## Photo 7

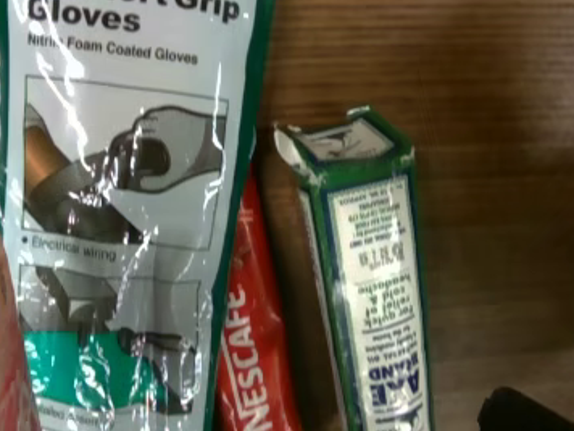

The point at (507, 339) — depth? Maybe 0.191 m.
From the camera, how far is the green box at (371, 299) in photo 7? Depth: 0.140 m.
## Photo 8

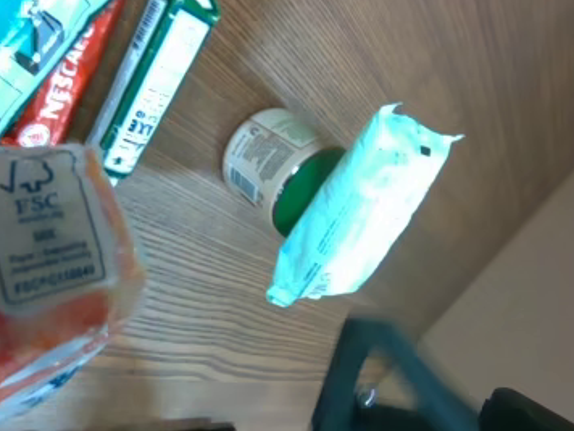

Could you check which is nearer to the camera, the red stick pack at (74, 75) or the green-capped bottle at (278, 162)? The nearer one is the red stick pack.
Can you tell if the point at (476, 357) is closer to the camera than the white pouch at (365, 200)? no
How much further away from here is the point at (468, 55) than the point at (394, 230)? It's 0.155 m deeper.
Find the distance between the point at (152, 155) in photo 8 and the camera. Estimated at 0.308 m.
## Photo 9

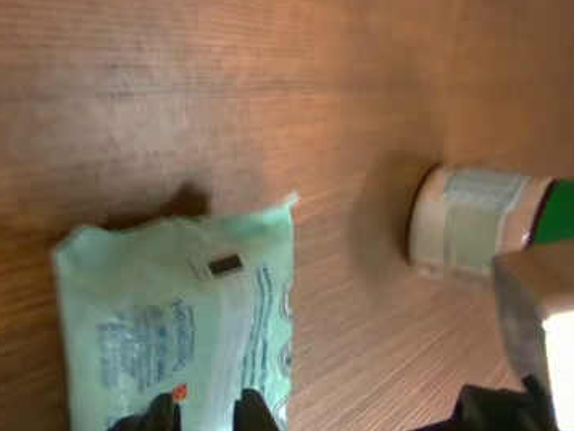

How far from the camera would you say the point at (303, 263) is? It's about 0.220 m away.
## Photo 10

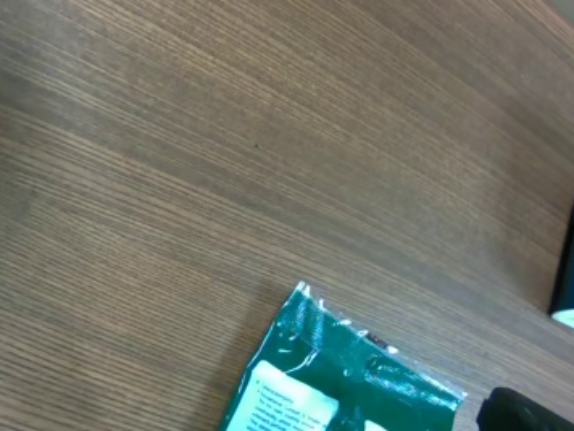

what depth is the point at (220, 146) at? Approximately 0.274 m.
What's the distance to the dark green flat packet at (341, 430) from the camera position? Close to 0.278 m.
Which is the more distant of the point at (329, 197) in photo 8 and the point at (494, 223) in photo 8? The point at (494, 223) in photo 8 is farther.
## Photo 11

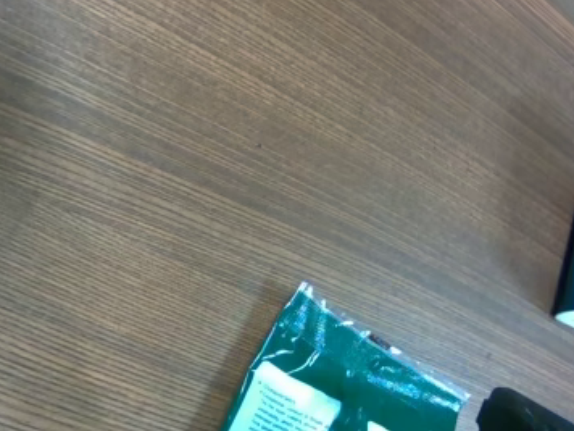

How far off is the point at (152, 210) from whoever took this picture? Roughly 0.252 m.
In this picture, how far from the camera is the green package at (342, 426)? About 0.280 m.
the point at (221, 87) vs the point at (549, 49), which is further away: Looks like the point at (549, 49).
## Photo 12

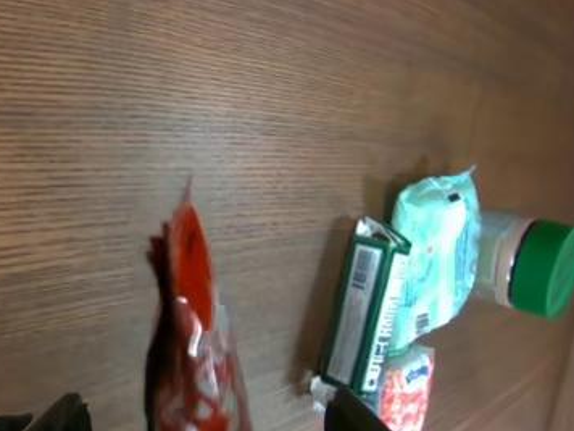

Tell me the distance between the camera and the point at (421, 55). Its depth is about 0.347 m.
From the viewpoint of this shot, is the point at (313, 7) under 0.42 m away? yes
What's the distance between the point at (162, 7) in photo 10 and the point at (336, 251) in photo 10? I'd say 0.161 m.
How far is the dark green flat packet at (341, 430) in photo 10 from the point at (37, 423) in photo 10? That's roughly 0.153 m.
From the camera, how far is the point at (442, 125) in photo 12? 0.386 m, roughly.
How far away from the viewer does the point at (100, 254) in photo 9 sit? That's 0.118 m.
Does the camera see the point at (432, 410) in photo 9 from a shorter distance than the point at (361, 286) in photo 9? no
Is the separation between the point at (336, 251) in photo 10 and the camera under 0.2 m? no
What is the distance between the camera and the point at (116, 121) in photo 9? Its depth is about 0.135 m.
